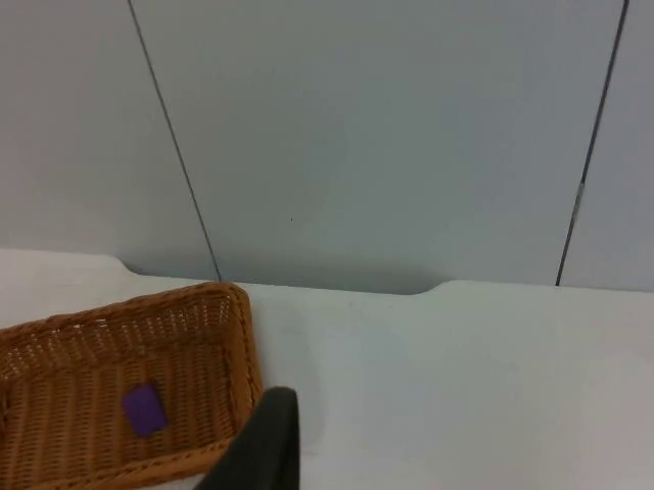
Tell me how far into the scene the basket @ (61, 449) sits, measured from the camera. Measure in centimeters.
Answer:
Roughly 60.5 cm
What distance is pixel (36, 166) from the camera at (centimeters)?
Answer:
Roughly 72.2 cm
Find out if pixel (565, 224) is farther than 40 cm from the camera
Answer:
Yes
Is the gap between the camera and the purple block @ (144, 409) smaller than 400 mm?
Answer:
No
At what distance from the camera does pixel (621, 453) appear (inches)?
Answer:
Roughly 21.7 in
